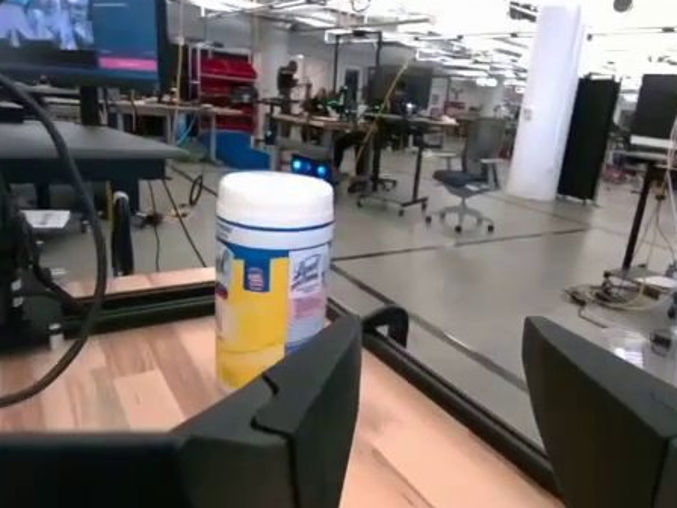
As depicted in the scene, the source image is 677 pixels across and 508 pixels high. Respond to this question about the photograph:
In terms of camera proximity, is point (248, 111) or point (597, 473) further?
point (248, 111)

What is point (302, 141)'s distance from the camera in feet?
19.231

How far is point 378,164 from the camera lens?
5.310m

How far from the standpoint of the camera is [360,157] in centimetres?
531.3

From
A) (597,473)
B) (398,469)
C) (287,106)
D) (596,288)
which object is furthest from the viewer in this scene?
(287,106)

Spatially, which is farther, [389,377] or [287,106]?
[287,106]

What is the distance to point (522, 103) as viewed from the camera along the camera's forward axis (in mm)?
5531

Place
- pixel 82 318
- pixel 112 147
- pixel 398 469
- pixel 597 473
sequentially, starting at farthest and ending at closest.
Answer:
pixel 112 147, pixel 82 318, pixel 398 469, pixel 597 473

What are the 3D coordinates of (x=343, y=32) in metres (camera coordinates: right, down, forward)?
(0.077, -2.578, 5.712)

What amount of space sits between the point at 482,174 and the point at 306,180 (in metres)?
4.271

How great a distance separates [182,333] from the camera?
0.614 metres

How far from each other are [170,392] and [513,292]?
299.4 centimetres

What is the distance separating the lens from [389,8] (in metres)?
5.613

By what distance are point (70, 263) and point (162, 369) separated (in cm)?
287.8

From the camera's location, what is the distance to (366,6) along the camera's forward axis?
5.651m

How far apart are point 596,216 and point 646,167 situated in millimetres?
2369

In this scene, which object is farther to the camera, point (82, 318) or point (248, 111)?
point (248, 111)

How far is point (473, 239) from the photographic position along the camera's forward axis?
4306 millimetres

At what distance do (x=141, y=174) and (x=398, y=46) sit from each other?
5223 millimetres

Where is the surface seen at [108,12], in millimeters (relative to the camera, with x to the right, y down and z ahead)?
(-389, -412, 880)

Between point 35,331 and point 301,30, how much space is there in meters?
6.032

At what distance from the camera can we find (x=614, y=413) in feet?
0.210

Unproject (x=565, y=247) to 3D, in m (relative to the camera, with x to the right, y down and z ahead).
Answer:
(2.077, -0.062, 4.262)
